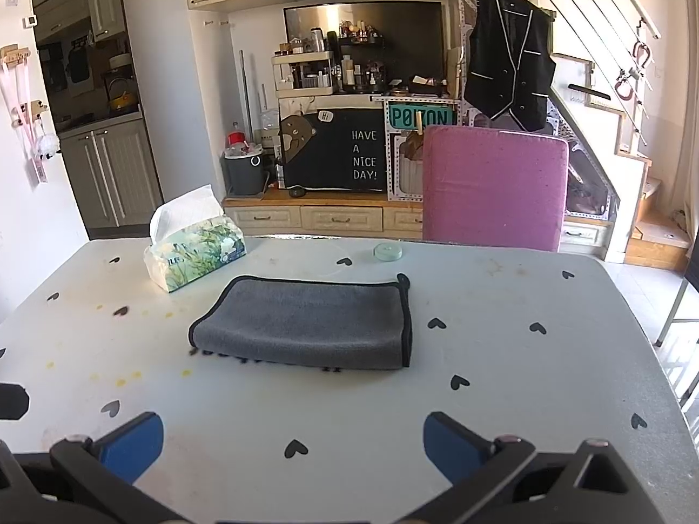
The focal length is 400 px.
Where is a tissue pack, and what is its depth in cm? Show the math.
Pixel: (184, 252)
Edges: (144, 260), (229, 217)
Span in pixels = √((229 - 144)² + (260 - 217)²) = 95 px
Physical span ≈ 17.4 cm
Distance = focal length × physical span / span in pixels = 400 × 17.4 / 95 = 73.3 cm
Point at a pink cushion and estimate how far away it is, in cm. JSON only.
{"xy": [493, 188], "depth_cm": 168.6}
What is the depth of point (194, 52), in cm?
182.0
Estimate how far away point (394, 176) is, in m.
2.04
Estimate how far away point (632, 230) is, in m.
1.75
